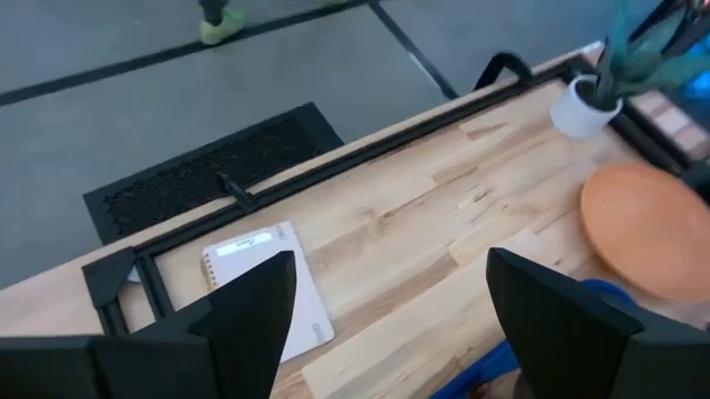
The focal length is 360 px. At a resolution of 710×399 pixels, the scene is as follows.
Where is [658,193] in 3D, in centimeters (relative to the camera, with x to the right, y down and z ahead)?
(55.4, -1.7, 65.6)

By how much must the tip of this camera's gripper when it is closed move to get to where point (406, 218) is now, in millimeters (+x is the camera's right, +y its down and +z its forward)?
(66, 6, 463)

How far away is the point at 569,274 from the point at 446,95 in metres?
1.545

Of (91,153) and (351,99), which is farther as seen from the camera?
(351,99)

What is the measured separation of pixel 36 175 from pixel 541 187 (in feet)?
5.963

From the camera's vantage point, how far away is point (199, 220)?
0.507m

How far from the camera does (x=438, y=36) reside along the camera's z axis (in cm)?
216.8

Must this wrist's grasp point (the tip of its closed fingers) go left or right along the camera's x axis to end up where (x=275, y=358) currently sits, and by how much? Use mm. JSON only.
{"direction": "left", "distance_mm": 30}

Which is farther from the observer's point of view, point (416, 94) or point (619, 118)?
point (416, 94)

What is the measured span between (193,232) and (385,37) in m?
1.925

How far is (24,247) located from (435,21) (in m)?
2.328

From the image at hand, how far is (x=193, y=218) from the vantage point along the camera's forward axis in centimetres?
51.2

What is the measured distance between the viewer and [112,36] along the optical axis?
1.822 meters

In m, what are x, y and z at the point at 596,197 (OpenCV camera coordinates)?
(0.422, -0.009, 0.632)

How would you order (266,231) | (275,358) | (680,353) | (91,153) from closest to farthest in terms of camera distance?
(680,353), (275,358), (266,231), (91,153)

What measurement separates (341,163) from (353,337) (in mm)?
271

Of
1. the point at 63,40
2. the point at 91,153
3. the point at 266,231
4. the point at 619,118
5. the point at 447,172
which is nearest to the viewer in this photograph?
the point at 266,231

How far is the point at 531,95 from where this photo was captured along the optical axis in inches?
29.38

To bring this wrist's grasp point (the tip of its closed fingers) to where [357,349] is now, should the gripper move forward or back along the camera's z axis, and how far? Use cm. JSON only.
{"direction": "forward", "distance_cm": 36.4}

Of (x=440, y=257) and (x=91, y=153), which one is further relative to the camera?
(x=91, y=153)

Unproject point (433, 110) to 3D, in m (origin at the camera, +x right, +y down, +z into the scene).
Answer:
(0.140, -0.174, 0.675)

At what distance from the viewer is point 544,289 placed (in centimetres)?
7.8

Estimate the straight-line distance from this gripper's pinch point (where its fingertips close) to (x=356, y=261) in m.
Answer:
0.425

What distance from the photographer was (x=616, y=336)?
0.059 meters

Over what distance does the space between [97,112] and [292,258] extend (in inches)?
76.59

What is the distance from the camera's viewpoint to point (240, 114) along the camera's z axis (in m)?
1.699

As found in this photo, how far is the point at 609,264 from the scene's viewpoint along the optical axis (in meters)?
0.560
